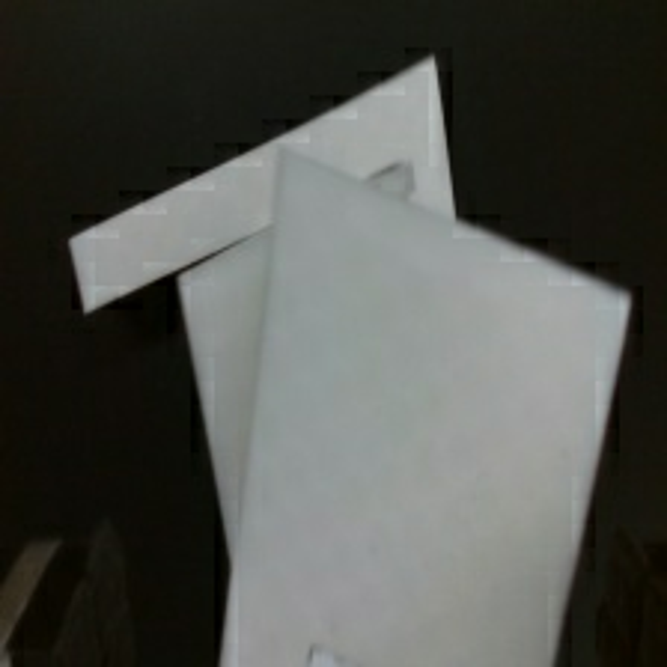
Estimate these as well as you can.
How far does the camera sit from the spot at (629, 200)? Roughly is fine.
25 cm
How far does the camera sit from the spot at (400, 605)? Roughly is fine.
9 cm
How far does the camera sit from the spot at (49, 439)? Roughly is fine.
25 cm
